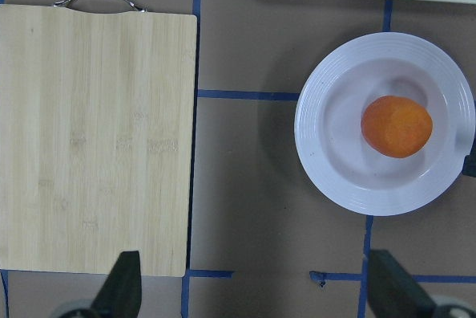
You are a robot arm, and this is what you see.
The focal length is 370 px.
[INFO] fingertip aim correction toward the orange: 0.179 metres right and 0.031 metres up
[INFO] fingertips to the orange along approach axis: 0.255 metres
